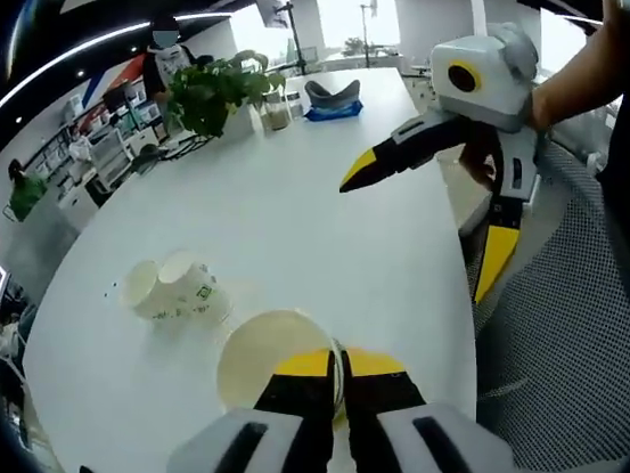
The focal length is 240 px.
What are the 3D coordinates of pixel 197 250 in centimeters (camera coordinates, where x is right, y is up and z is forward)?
(-19.8, -2.3, 37.2)

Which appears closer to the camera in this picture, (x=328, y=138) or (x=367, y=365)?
(x=367, y=365)

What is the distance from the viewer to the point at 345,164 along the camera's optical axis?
1.507 feet

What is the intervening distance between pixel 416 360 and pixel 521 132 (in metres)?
0.220

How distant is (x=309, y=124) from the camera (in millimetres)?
670

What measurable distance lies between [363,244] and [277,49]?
17.679 feet

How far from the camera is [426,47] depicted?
3.449 m

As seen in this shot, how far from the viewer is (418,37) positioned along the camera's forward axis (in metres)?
3.351

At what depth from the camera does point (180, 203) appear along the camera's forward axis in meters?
0.504

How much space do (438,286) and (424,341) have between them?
0.068 metres

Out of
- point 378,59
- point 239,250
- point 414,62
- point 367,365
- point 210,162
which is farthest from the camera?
point 414,62

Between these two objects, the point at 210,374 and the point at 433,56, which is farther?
the point at 210,374

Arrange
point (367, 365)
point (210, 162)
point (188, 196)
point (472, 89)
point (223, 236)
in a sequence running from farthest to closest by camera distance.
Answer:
1. point (210, 162)
2. point (188, 196)
3. point (223, 236)
4. point (472, 89)
5. point (367, 365)

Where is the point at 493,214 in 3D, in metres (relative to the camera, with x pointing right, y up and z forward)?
(0.114, 0.014, 0.123)

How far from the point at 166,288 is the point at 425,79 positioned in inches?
201.56

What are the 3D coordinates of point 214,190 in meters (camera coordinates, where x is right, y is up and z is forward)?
(-0.226, 0.101, 0.503)

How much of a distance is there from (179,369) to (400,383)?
27.9cm

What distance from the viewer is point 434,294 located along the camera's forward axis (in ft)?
0.781

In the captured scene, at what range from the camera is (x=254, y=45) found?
391.6cm

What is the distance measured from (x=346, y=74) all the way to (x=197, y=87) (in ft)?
3.870

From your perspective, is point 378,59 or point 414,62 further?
point 414,62

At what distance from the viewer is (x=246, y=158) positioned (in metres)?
0.585

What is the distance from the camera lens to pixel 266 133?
69.1cm
